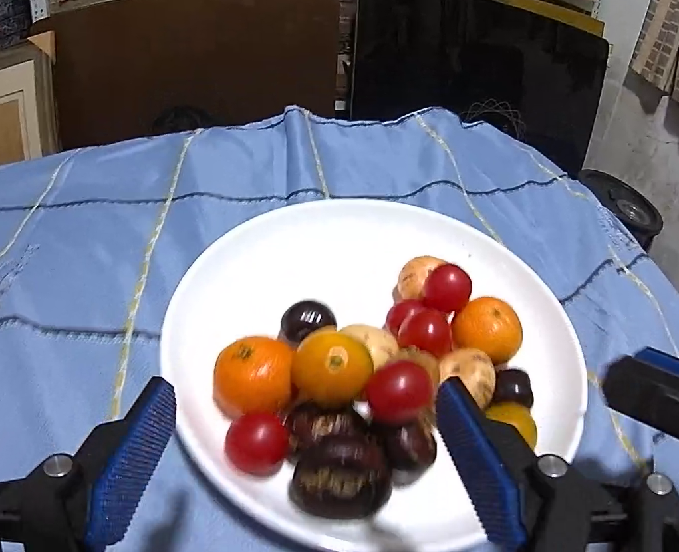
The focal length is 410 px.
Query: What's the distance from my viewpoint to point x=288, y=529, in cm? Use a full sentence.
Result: From the viewpoint of this photo, point x=288, y=529 is 14.4 centimetres away.
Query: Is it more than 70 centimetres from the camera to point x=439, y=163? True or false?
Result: False
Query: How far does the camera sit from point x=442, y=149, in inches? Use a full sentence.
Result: The distance between the lens and point x=442, y=149 is 18.1 inches.
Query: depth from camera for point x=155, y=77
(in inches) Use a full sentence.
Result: Along the camera's viewing axis, point x=155, y=77 is 38.5 inches out.
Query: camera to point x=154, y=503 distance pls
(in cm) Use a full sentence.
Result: From where the picture was taken, point x=154, y=503 is about 17.0 centimetres away.
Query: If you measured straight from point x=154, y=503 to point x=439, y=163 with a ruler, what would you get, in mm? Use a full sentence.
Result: A string stretched from point x=154, y=503 to point x=439, y=163 would measure 417 millimetres.
